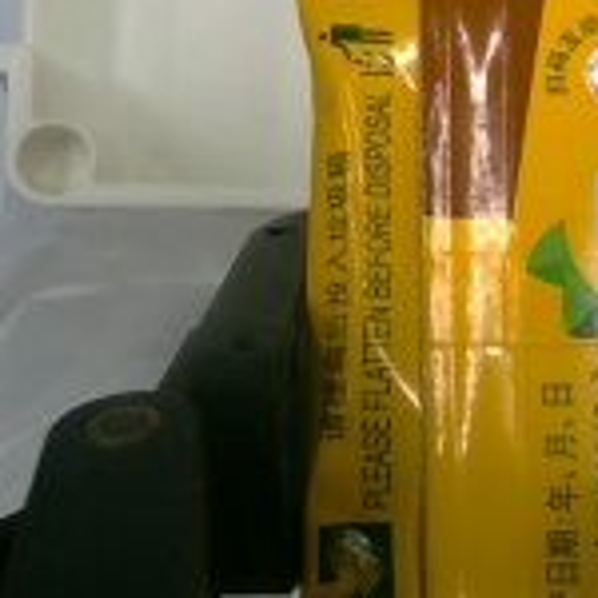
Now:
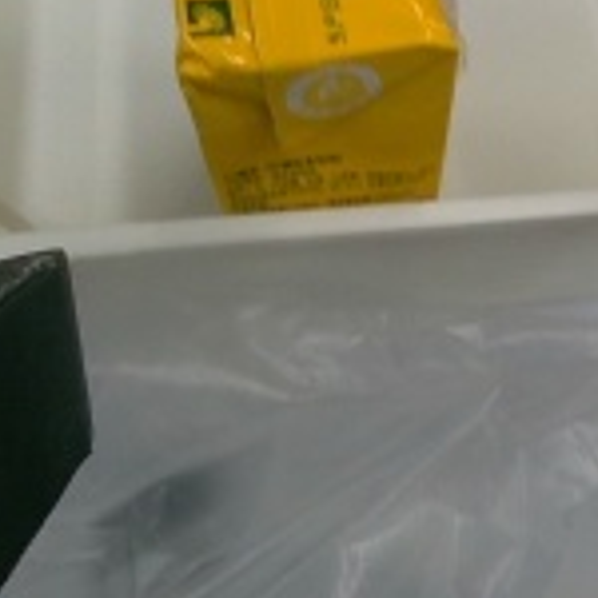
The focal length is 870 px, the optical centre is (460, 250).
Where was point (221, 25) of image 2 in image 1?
moved
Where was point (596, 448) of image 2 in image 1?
hidden
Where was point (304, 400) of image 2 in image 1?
hidden
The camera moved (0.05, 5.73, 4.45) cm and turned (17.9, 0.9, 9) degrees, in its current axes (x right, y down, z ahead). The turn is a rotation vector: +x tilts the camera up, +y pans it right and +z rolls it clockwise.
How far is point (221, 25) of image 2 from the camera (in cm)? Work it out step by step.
In image 1: it moved, so can't triangulate
Depth: about 12.4 cm
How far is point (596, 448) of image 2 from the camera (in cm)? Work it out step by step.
In image 1: hidden, so can't triangulate
Depth: about 17.8 cm
